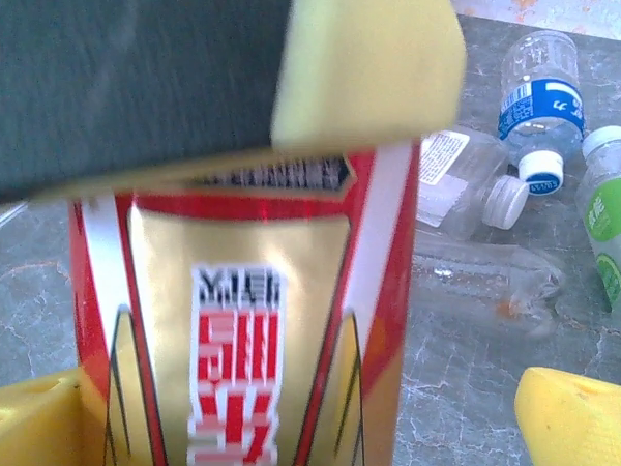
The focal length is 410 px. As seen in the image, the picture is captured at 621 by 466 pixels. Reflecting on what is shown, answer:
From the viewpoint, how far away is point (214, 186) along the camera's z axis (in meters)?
0.055

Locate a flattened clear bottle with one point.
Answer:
(491, 282)

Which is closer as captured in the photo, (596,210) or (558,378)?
(558,378)

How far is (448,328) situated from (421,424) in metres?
0.070

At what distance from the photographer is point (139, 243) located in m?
0.058

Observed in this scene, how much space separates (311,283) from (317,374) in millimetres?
15

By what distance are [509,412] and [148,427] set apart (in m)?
0.257

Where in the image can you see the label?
(237, 352)

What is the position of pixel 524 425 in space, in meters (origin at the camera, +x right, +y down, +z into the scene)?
(0.048, 0.043, 0.090)

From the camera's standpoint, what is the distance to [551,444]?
80 mm

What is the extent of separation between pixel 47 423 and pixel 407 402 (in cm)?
24.6

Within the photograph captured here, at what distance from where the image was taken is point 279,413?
0.064 meters

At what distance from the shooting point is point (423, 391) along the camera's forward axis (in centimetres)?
27.5

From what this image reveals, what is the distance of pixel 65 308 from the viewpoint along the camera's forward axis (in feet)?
1.355

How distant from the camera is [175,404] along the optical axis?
0.062 m

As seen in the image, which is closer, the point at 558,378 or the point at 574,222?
the point at 558,378

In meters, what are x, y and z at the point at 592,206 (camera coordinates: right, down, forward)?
(0.198, -0.019, 0.281)

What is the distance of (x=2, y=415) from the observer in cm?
7.0

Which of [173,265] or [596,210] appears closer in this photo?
[173,265]
